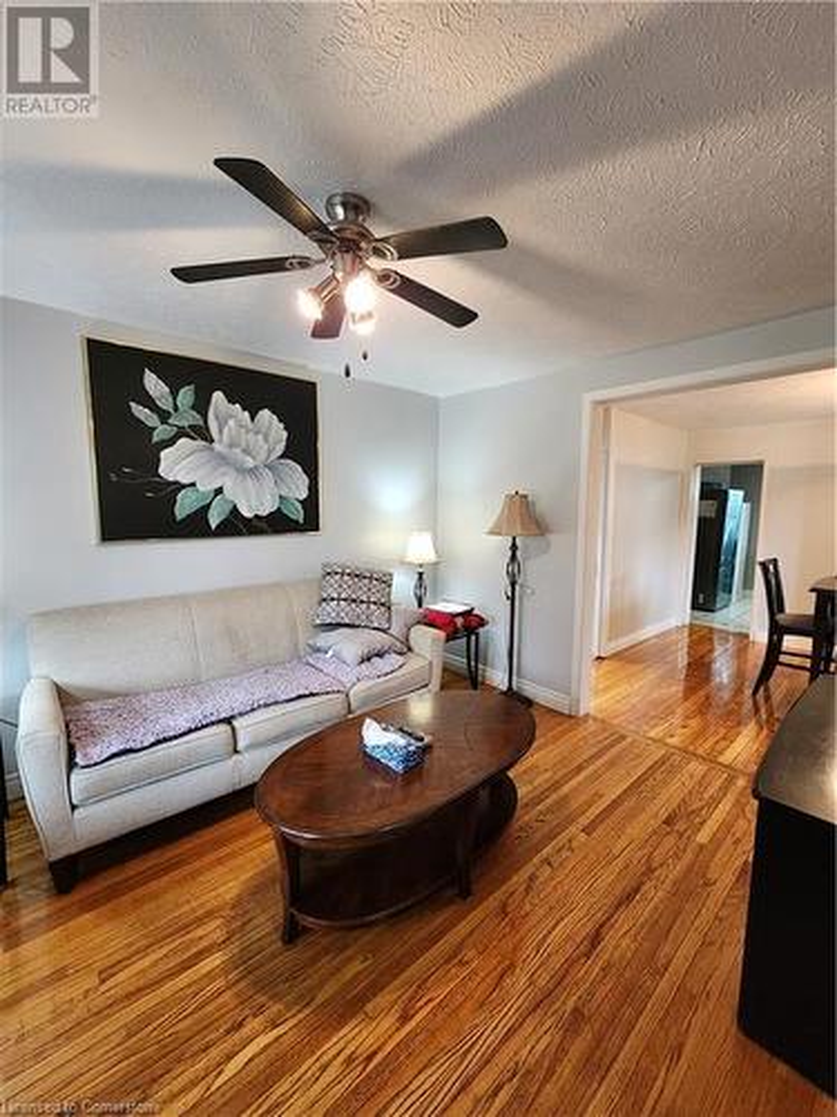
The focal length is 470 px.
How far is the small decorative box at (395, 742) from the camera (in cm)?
170.3
